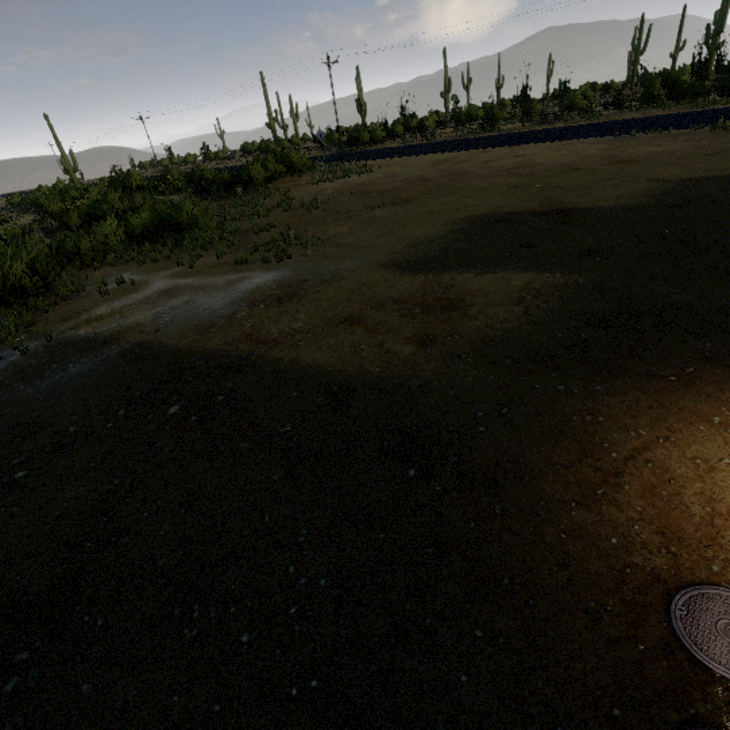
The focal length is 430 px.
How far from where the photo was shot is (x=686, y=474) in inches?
149

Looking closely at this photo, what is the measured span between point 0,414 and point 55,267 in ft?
42.9

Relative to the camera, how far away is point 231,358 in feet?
25.8

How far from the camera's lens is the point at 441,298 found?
28.1 ft

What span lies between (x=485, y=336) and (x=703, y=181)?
11048mm

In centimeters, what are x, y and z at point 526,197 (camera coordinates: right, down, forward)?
(550, -565, 1496)

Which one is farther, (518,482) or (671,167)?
(671,167)

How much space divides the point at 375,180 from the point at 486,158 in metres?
6.06

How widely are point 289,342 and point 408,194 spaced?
528 inches

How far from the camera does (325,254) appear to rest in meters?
13.2

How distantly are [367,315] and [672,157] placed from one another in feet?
50.8

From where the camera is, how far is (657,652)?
2.62 meters

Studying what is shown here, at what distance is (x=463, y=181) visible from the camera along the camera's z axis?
64.4 feet

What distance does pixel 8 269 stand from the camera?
12.3m

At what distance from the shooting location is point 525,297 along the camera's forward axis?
7910 mm

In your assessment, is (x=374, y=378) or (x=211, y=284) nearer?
(x=374, y=378)

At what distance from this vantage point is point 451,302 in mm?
8336

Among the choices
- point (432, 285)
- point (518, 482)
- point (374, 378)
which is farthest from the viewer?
point (432, 285)

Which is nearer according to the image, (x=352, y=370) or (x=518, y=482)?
(x=518, y=482)

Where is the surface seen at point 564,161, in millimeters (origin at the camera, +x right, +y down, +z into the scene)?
(8769, -8908, 19435)

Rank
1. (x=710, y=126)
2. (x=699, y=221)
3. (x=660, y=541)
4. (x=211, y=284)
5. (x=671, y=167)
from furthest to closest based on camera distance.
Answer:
(x=710, y=126)
(x=671, y=167)
(x=211, y=284)
(x=699, y=221)
(x=660, y=541)

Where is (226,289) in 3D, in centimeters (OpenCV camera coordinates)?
(-378, -204, 1186)

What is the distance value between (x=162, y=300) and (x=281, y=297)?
4.06 m
